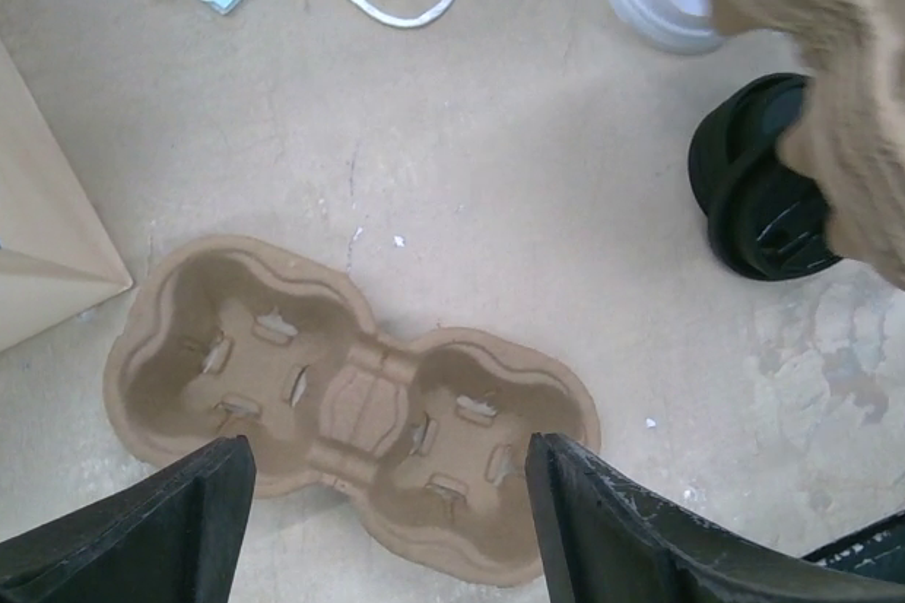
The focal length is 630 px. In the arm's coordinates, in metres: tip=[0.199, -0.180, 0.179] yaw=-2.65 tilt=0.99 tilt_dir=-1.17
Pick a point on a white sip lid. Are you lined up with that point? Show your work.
White sip lid: at (676, 32)
Spot straight below the gripper: (366, 443)
Offset right in the image: about 0.172 m
Offset up in the image: about 0.226 m
Image right, in the arm's axes = (cos(yaw), sin(yaw)) = (cos(-2.65), sin(-2.65)) = (-0.882, -0.472)
Image up, in the arm's axes = (-sin(yaw), cos(yaw)) = (0.472, -0.882)
Move = offset right * image right + offset up * image up = 0.172 * (-0.882, -0.472) + 0.226 * (0.472, -0.882) = (-0.045, -0.281) m
New position = tip + move = (0.199, -0.180) + (-0.045, -0.281) = (0.154, -0.461) m
Distance to move = sqrt((-0.045)^2 + (-0.281)^2) = 0.285 m
Lined up (within 0.02 m)? 0.285 >= 0.02, so no
